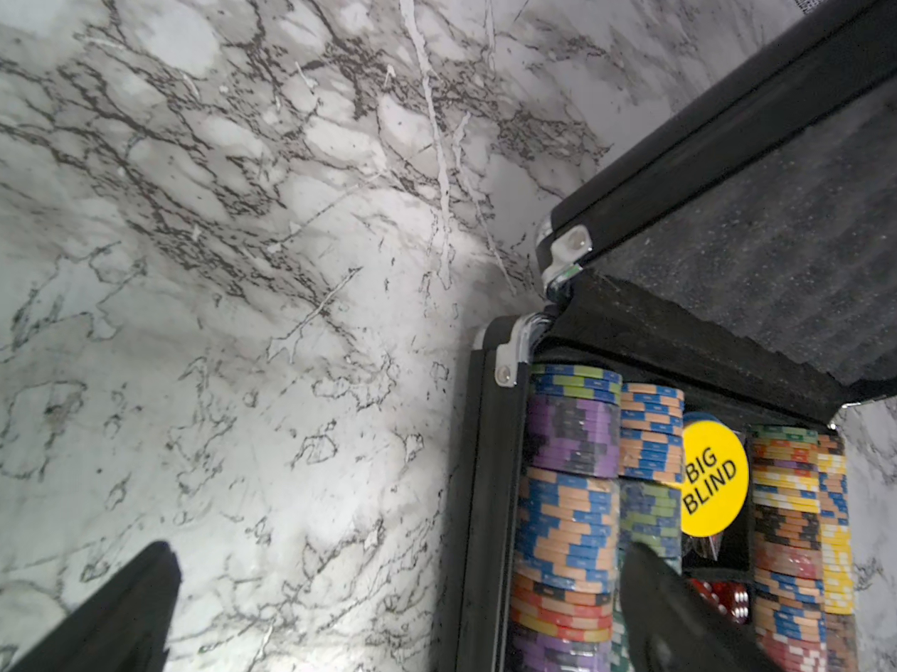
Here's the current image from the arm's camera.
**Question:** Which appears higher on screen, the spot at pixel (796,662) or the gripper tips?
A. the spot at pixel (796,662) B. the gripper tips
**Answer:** B. the gripper tips

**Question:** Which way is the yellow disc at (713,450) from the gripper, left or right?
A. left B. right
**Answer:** B. right

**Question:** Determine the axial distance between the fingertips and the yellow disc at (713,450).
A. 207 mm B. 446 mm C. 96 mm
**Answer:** C. 96 mm

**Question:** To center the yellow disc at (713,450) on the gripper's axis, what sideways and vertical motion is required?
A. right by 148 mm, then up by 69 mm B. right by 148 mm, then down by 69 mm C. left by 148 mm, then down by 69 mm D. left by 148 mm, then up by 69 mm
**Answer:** B. right by 148 mm, then down by 69 mm

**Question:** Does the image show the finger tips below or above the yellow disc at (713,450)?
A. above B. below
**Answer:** B. below

